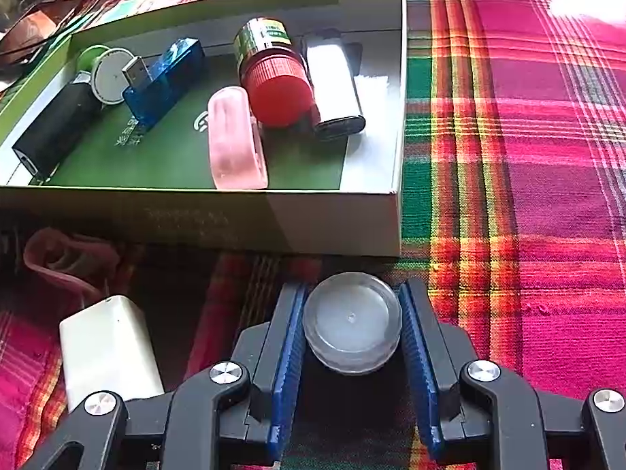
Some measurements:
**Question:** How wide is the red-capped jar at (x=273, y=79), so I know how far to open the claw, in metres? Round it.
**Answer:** 0.03 metres.

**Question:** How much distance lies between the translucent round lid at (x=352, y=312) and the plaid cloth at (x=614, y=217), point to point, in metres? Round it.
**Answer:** 0.11 metres.

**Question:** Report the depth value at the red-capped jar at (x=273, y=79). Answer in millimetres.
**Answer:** 168 millimetres.

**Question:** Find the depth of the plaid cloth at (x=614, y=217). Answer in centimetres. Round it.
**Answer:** 14 centimetres.

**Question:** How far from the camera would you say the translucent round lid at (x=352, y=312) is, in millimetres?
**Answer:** 114 millimetres.

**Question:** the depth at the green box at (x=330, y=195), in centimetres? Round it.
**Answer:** 12 centimetres.

